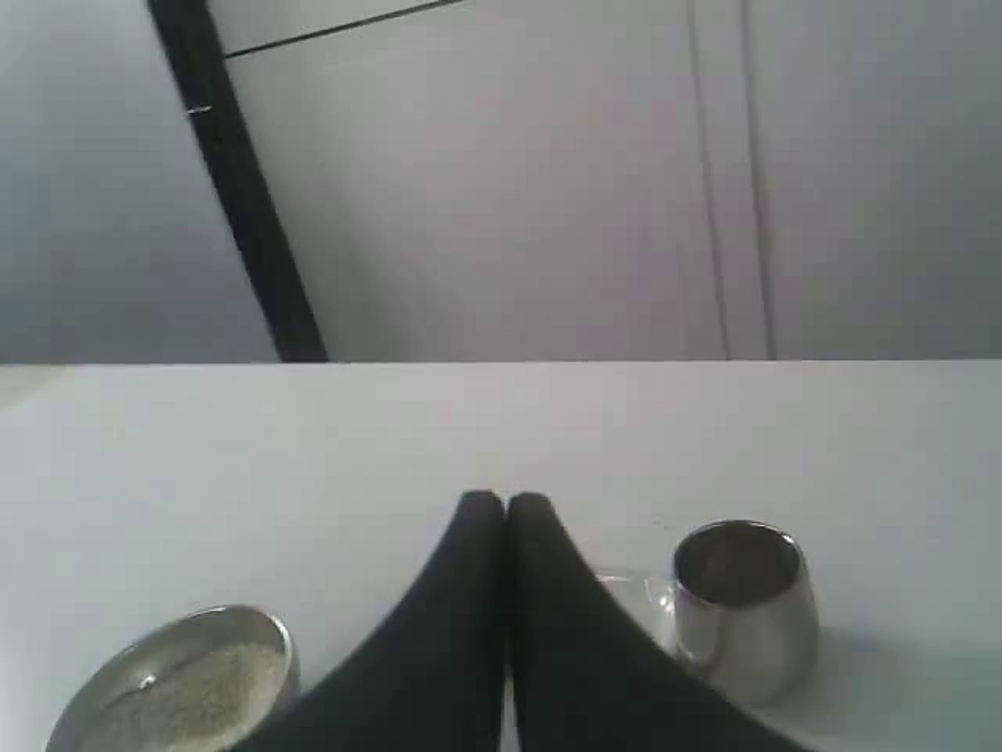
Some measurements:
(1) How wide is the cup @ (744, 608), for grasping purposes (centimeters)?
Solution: Probably around 7.4cm.
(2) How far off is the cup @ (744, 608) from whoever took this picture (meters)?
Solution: It's 0.400m away.
